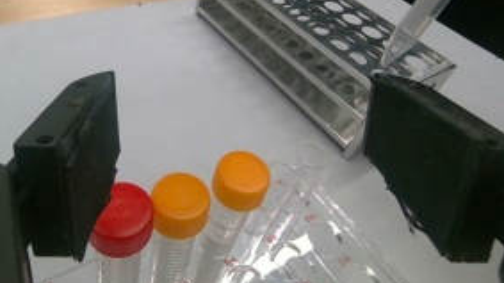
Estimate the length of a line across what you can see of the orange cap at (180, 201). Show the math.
Physical span ~ 2.1 cm
Opposite edges: (180, 173), (180, 237)
Apparent span = 237 - 173 = 64 px
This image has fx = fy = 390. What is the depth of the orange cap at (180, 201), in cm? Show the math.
Distance from the camera = focal length * physical span / apparent span = 390 * 2.1 / 64 = 12.8 cm
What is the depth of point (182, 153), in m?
0.302
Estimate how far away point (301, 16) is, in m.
0.351
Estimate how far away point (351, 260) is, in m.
0.180
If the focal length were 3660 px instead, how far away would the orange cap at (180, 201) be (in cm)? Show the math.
Distance from the camera = focal length * physical span / apparent span = 3660 * 2.1 / 64 = 120.1 cm
